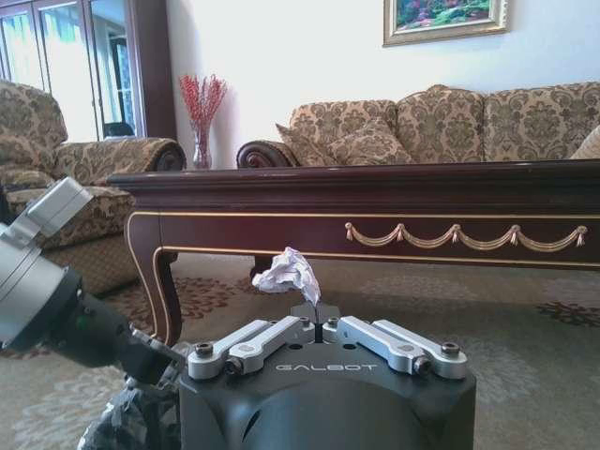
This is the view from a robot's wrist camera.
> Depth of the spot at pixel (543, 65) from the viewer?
2.372 meters
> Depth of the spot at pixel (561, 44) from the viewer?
2.324 meters
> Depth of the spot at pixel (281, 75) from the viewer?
2.909 meters
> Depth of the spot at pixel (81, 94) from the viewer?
3.109 meters
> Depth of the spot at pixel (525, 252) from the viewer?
0.720 meters
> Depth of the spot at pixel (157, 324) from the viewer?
1.030 meters
